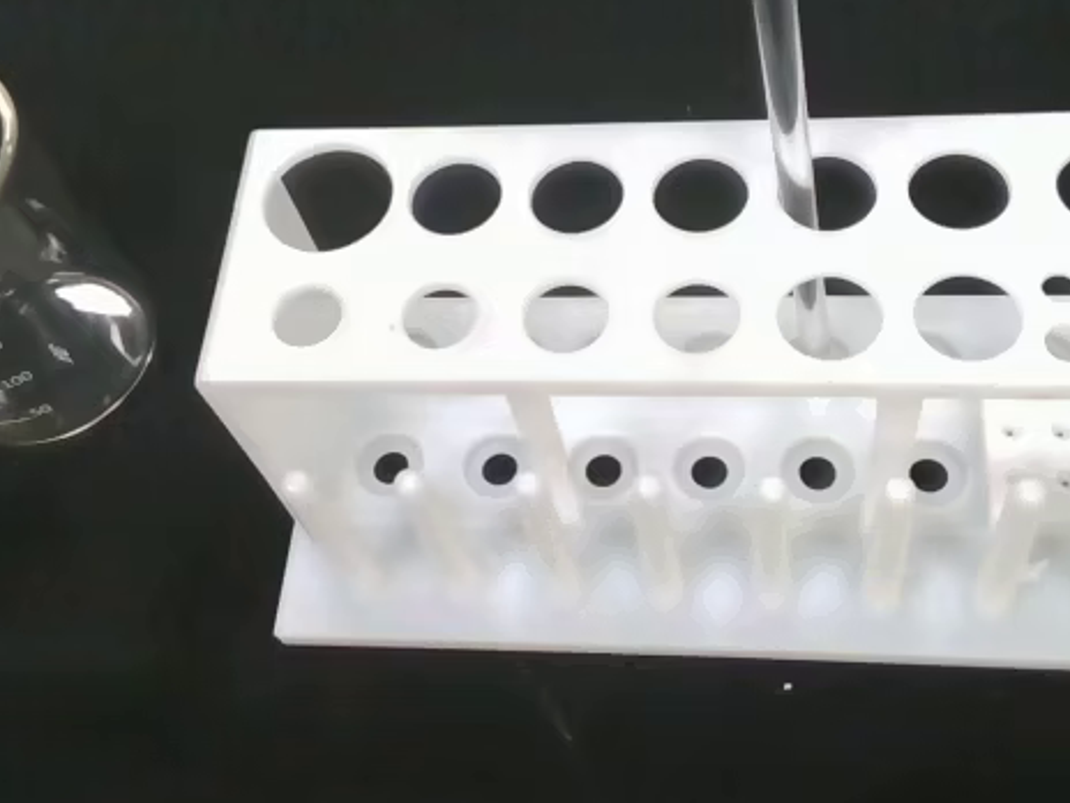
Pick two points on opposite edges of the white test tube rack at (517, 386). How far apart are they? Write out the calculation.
True size ≈ 13.1 cm
Edges: (740, 123), (740, 654)
Size in the image = 654 - 123 = 531 px
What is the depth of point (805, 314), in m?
0.322
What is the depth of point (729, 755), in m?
0.342
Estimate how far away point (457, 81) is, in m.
0.459
